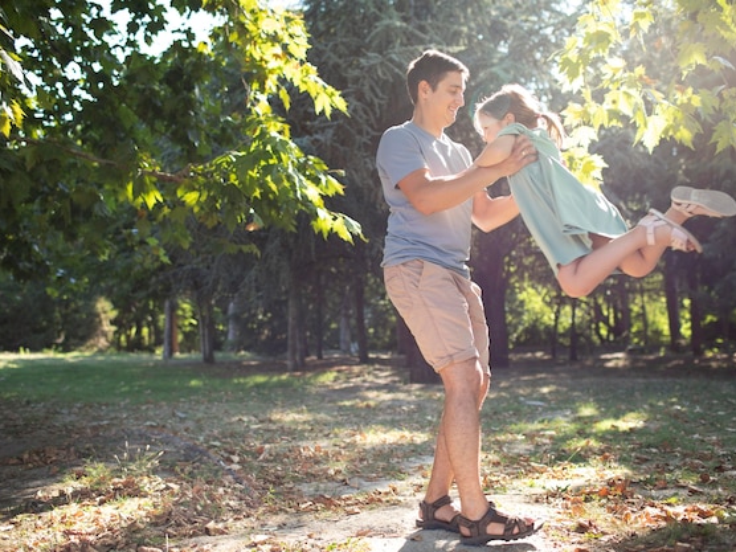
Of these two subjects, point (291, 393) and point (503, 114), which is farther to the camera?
point (291, 393)

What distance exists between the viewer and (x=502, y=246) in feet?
63.7

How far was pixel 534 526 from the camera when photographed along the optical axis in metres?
3.52

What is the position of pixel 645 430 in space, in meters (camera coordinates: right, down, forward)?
(2.78, 1.55, 7.96)

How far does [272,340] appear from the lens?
90.9 ft

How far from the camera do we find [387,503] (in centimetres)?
463

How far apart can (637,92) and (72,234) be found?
19.7 feet

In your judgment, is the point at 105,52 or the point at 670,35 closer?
the point at 105,52

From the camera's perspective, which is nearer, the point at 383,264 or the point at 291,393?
the point at 383,264

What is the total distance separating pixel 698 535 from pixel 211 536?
7.72 ft

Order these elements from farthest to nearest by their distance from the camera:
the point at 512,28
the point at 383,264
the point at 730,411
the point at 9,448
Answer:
1. the point at 512,28
2. the point at 730,411
3. the point at 9,448
4. the point at 383,264

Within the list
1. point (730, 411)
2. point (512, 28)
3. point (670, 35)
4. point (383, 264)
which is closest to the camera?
point (383, 264)

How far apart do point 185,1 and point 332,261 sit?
46.0 ft

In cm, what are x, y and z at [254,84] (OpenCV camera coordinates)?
(-102, -174, 716)

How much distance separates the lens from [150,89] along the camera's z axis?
24.6ft

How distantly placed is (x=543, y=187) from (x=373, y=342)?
30522 mm

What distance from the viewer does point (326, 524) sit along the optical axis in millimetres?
4123

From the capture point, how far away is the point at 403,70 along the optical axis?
14.5 metres

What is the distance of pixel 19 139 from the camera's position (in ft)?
19.5

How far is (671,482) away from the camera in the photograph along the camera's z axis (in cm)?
498

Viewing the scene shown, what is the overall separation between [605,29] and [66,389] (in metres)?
12.7

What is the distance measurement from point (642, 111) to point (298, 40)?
122 inches

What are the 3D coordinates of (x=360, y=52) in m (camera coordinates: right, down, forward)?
(-0.14, -4.27, 15.12)
